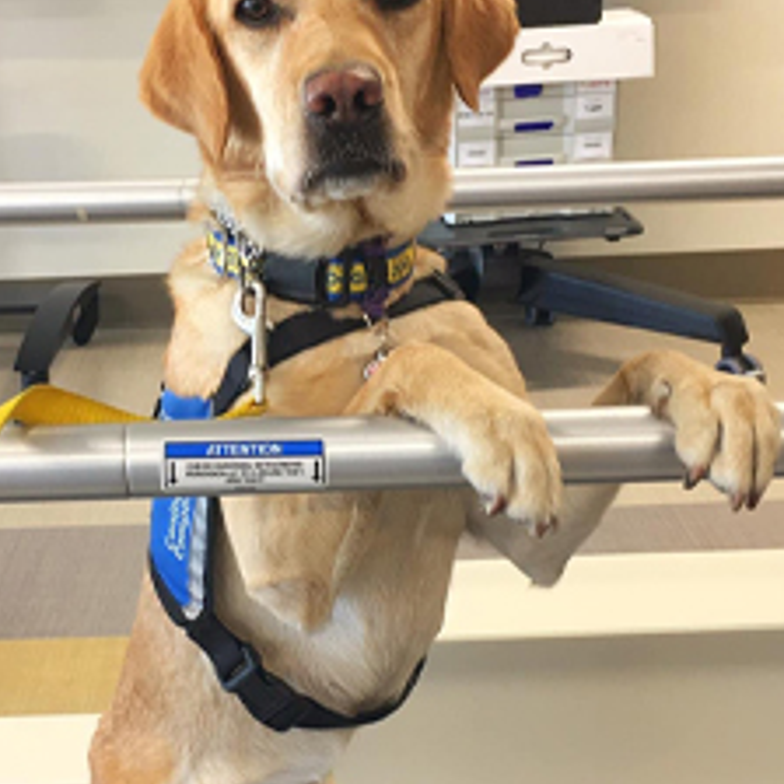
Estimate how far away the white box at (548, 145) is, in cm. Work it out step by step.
Endpoints: (496, 150), (613, 144)
Real size ≈ 30.3 cm
Size in the image = √((613 - 496)² + (150 - 144)²) = 117 px
Focal length ≈ 1180 px
Distance from the camera = focal length × real size / size in the image = 1180 × 30.3 / 117 = 305.6 cm
